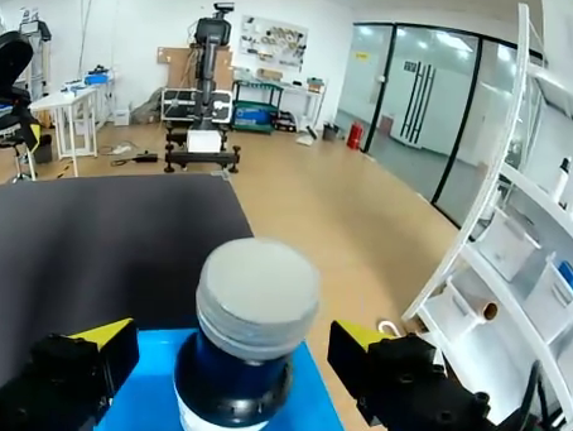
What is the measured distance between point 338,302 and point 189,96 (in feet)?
9.473

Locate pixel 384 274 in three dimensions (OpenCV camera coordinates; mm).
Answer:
(669, 386, 1690)

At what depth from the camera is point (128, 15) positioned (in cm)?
248.1

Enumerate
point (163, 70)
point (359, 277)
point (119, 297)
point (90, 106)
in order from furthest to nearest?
point (163, 70)
point (90, 106)
point (359, 277)
point (119, 297)

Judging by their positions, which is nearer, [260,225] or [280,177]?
[260,225]

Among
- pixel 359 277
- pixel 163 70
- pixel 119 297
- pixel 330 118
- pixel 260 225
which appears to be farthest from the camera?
pixel 330 118

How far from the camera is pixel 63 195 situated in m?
0.392

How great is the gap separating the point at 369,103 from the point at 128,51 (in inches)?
148.40

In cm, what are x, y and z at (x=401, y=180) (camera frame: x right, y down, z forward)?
(164.9, -51.0, 352.8)

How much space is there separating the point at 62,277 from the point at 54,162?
2.669 meters

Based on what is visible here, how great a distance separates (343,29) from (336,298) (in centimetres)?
451.6

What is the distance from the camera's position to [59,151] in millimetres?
1949

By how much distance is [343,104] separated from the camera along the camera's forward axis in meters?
4.514

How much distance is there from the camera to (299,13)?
3.447 meters

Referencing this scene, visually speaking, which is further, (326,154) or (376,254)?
(326,154)

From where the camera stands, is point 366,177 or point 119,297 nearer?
point 119,297

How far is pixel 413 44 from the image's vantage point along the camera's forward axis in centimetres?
296.9

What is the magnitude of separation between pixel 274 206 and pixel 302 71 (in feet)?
10.253

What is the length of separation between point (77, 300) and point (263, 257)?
0.967 feet

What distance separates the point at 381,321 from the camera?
1.337m

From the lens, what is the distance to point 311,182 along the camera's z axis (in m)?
2.635

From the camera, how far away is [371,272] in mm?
1682

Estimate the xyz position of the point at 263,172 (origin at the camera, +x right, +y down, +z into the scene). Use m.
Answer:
(-0.222, -0.419, 2.579)
